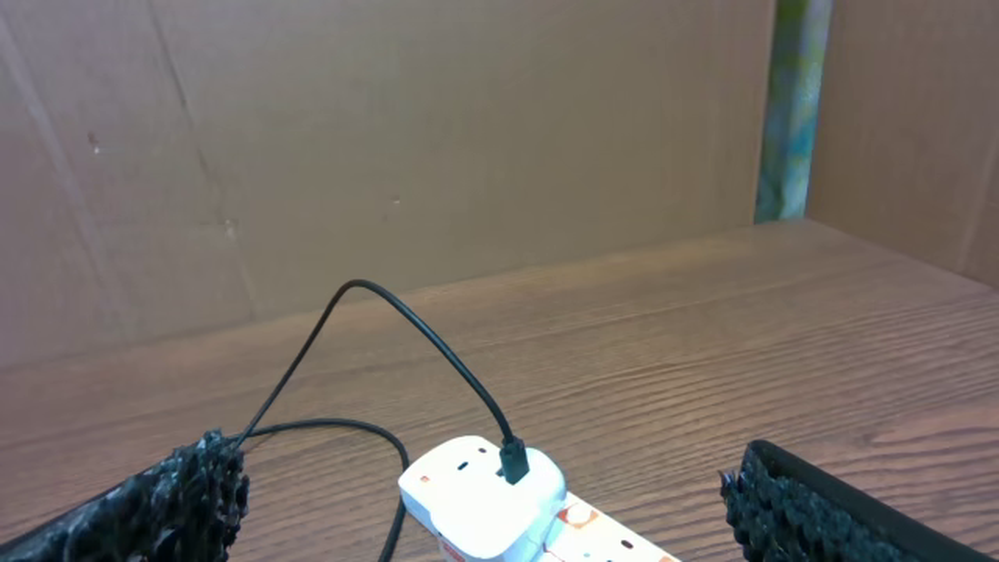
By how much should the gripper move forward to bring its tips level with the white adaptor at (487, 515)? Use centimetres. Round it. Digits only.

11

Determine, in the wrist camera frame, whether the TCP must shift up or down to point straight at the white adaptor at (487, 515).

down

